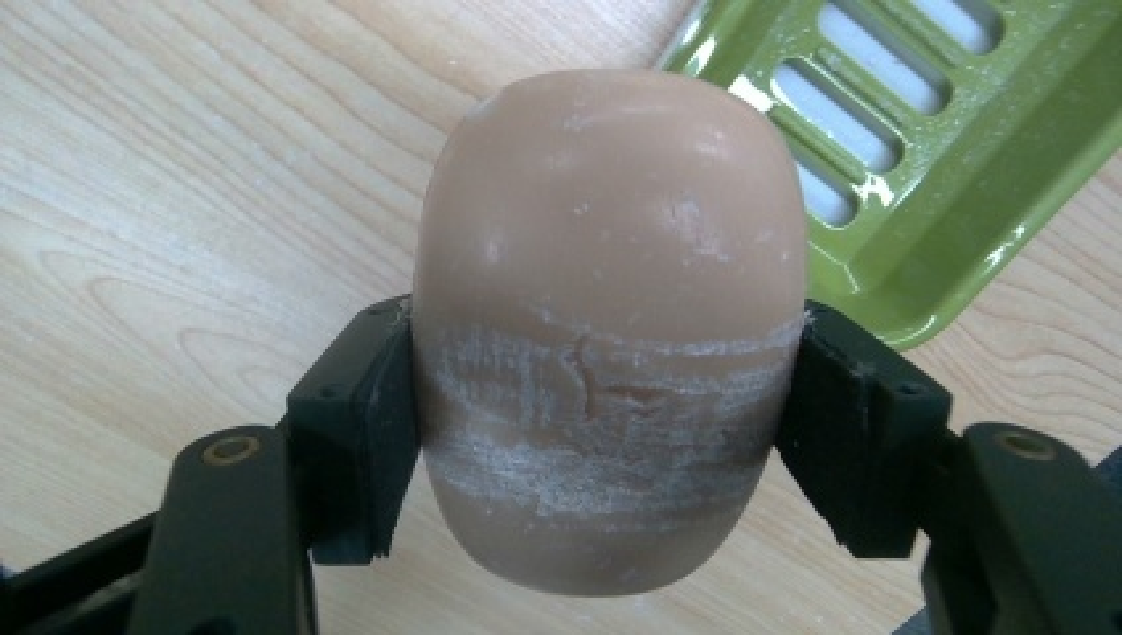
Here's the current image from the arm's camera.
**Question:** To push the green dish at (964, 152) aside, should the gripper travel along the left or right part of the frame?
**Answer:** Right.

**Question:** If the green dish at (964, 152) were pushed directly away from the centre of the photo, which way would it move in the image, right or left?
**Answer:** Right.

